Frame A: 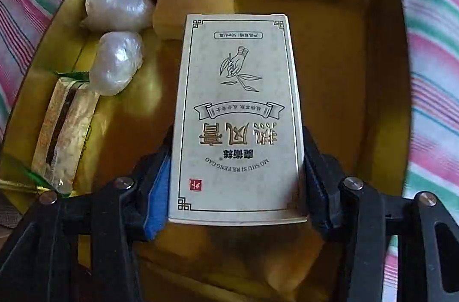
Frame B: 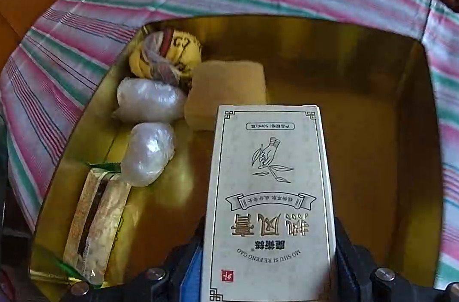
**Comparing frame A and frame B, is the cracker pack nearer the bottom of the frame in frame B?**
yes

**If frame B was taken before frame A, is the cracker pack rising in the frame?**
yes

